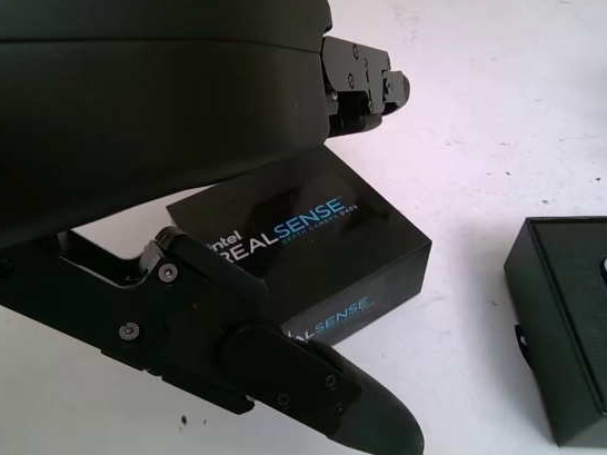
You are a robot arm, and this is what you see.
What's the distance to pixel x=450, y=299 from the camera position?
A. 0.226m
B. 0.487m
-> A. 0.226m
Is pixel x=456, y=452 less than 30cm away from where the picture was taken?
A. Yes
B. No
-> A. Yes
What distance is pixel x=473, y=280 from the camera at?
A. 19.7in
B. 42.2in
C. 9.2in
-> C. 9.2in
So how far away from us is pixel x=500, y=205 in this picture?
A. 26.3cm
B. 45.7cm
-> A. 26.3cm
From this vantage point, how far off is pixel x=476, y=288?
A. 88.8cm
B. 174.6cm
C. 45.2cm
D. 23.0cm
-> D. 23.0cm
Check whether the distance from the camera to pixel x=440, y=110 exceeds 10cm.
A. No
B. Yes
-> B. Yes
